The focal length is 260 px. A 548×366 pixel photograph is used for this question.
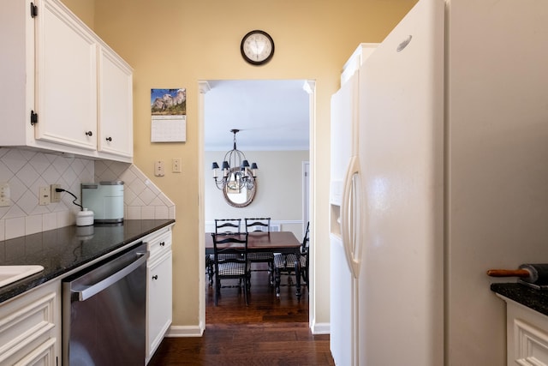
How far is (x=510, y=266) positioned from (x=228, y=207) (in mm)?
5699

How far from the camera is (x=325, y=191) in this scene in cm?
211

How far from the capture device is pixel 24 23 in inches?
44.1

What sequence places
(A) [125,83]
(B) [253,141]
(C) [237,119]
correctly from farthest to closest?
(B) [253,141] → (C) [237,119] → (A) [125,83]

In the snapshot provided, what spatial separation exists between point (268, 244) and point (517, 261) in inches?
104

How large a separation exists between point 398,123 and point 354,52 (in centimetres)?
126

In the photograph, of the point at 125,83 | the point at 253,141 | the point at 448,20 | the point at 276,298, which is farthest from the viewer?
the point at 253,141

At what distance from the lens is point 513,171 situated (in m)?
0.78

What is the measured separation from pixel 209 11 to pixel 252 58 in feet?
1.65

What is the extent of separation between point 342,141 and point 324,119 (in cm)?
70

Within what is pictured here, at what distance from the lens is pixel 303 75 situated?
82.1 inches

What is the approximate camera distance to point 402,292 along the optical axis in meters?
0.90

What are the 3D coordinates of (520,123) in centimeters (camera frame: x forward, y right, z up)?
(78, 73, 18)

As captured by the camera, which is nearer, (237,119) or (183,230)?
(183,230)

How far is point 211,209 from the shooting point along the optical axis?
6.18 meters

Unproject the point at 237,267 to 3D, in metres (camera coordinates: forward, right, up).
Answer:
(3.00, -0.42, -0.96)

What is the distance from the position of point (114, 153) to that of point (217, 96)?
1.40 meters

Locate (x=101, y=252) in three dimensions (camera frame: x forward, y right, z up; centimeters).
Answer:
(114, -75, -30)

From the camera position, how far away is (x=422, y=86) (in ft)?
2.61

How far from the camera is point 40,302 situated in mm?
858

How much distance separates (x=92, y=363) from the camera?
3.52ft

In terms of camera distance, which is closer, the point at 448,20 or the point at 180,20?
the point at 448,20
